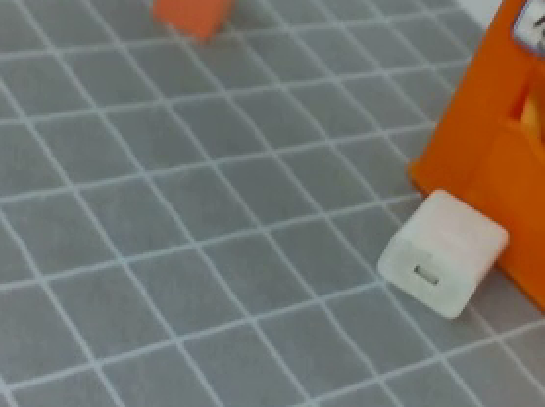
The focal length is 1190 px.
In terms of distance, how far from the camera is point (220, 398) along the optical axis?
487mm

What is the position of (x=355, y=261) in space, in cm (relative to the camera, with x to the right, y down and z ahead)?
(4.0, 2.8, 57.3)

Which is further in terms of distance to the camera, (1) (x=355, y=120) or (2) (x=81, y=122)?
(1) (x=355, y=120)

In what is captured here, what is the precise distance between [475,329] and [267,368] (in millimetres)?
116

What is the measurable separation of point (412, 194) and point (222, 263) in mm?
128

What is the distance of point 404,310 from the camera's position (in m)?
0.56

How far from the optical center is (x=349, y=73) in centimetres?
68.1

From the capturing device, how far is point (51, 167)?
0.55 metres

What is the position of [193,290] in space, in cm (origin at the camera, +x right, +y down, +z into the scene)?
(-3.5, 3.9, 52.5)

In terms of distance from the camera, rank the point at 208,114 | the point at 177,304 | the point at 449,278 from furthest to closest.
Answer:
the point at 208,114
the point at 449,278
the point at 177,304

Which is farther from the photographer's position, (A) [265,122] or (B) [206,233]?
(A) [265,122]

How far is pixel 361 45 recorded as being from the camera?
70.6 cm

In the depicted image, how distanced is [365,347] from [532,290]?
11.4 centimetres

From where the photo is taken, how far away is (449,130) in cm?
62.7

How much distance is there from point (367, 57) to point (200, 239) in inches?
7.92

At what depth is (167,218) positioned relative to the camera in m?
0.55

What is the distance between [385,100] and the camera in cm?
67.3

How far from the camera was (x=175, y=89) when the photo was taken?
0.62 m

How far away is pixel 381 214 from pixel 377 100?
9.3 centimetres

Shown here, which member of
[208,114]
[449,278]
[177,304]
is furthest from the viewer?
[208,114]

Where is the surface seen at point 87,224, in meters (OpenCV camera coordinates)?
(-0.083, 0.009, 0.534)

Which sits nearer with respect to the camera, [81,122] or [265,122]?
[81,122]
